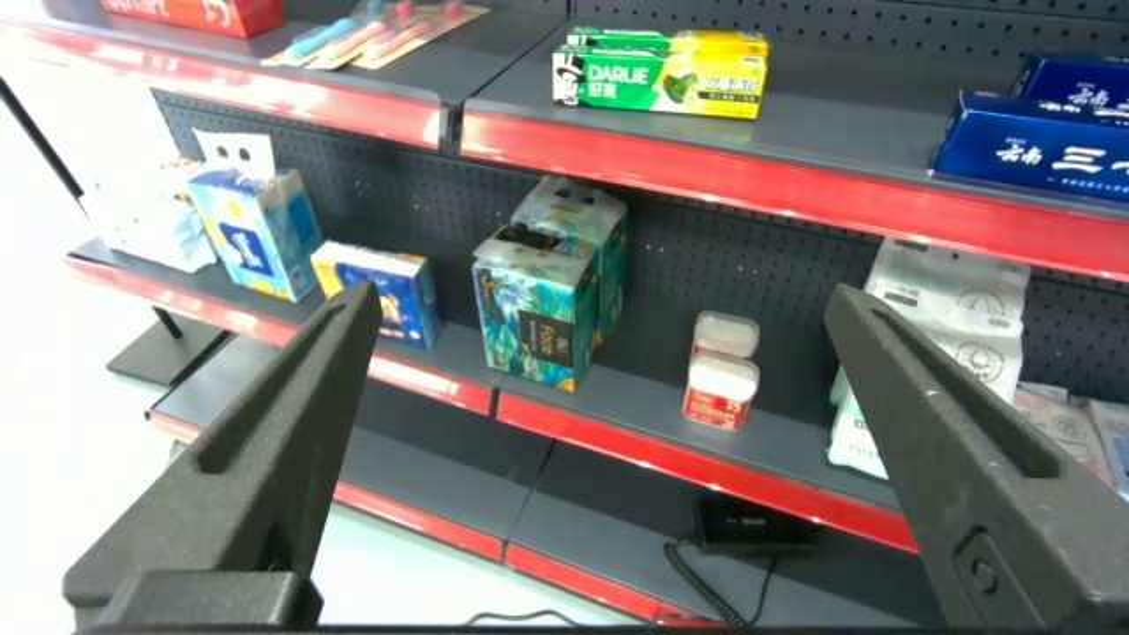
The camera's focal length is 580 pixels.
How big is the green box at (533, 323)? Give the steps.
Physical size ≈ 19.1 cm
Endpoints: (530, 378), (538, 233)
Apparent size = √((538 - 530)² + (378 - 233)²) = 145 px
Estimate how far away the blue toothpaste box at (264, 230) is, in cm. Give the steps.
Physical size ≈ 24.5 cm
Endpoints: (225, 135), (294, 301)
Apparent size = √((294 - 225)² + (301 - 135)²) = 180 px
Depth = focal length × physical size / apparent size = 580 × 24.5 / 180 = 78.9 cm
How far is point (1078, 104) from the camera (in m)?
0.390
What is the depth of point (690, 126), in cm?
49.3
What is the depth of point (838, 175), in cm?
44.3
